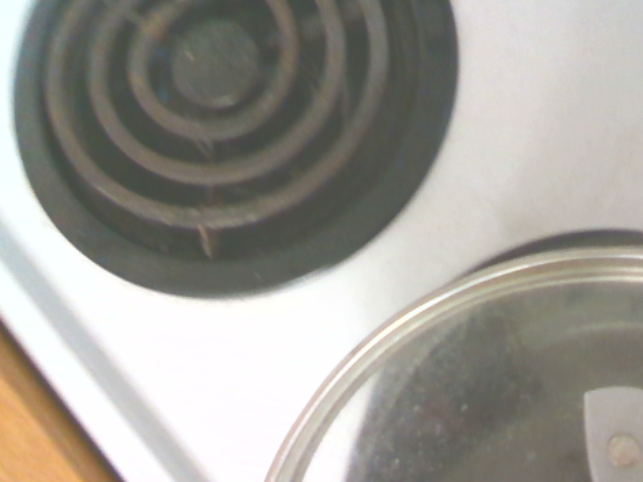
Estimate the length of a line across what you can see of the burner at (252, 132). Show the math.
Actual size ≈ 17.2 cm
Opposite edges: (18, 132), (443, 132)
Size in the image = 443 − 18 = 425 px
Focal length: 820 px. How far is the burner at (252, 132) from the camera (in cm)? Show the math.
Distance from the camera = focal length × actual size ÷ size in the image = 820 × 17.2 ÷ 425 = 33.2 cm
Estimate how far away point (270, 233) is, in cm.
32.1
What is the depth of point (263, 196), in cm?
32.1
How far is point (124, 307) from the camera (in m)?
0.328
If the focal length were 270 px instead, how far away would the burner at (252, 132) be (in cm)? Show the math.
Distance from the camera = focal length × actual size ÷ size in the image = 270 × 17.2 ÷ 425 = 10.9 cm
